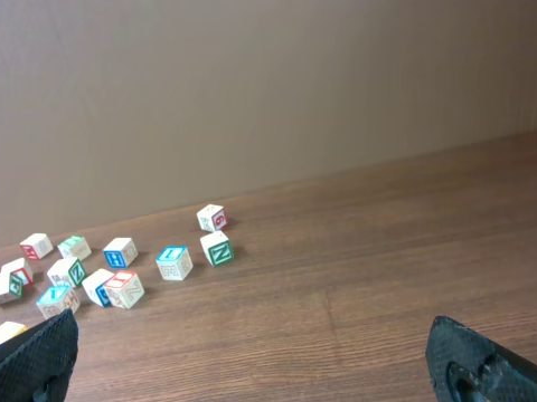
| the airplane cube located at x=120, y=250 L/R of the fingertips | left |
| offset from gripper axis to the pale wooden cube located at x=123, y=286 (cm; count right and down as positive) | -14.8, 18.8 |
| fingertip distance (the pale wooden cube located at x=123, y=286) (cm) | 35.3 |
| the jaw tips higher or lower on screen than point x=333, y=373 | higher |
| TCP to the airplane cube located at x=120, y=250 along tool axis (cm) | 34.2 |
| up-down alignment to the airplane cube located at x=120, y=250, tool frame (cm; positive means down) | 19.3 |
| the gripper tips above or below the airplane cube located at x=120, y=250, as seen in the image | below |
